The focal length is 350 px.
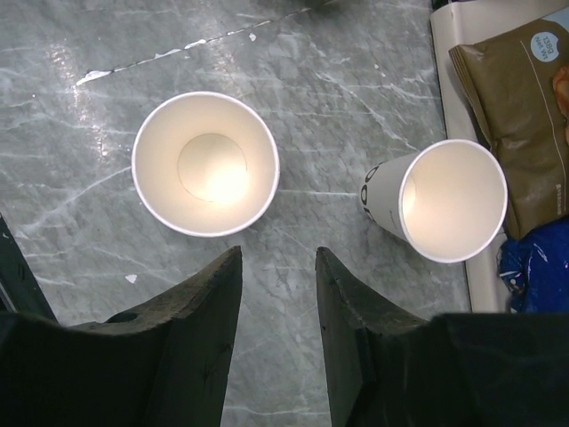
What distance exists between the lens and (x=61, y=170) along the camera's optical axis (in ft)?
0.97

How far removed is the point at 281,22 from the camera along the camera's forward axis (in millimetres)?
317

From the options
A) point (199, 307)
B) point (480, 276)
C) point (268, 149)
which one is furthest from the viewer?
point (480, 276)

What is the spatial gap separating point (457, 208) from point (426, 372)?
0.29 m

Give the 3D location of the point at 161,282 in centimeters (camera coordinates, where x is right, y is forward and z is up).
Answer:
(-12.0, 32.3, -6.6)

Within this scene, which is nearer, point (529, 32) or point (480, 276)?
point (529, 32)

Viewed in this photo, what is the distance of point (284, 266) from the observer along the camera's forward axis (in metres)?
0.34

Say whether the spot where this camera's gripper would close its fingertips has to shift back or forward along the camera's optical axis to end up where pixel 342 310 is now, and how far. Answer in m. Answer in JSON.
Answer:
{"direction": "back", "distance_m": 0.067}

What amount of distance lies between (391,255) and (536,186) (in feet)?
0.49

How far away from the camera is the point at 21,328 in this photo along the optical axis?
3.4cm

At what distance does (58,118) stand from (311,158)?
22.2cm

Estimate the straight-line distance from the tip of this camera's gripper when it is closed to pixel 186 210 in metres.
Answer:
0.13

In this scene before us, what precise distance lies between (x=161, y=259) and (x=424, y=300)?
0.903 feet

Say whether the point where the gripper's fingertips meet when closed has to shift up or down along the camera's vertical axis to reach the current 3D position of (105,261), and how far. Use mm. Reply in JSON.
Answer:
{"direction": "down", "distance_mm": 27}

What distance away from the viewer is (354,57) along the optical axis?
334 mm

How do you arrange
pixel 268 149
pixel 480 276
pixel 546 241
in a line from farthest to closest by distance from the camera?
pixel 480 276, pixel 546 241, pixel 268 149

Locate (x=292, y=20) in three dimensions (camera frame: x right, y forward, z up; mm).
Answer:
(2, 319, 176)

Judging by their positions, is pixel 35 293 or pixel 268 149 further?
pixel 35 293

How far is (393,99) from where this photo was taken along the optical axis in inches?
13.62

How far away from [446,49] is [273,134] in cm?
18.3

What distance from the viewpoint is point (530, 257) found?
12.90 inches

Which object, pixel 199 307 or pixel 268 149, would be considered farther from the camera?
pixel 268 149

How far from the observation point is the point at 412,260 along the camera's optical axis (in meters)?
0.37

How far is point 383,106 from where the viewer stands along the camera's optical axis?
345 mm

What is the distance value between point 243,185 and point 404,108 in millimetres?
179

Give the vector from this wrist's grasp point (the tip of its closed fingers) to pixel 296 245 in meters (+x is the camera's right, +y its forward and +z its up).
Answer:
(0.011, 0.194, -0.015)

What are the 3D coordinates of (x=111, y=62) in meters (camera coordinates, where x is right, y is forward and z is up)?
(-0.153, 0.295, 0.126)
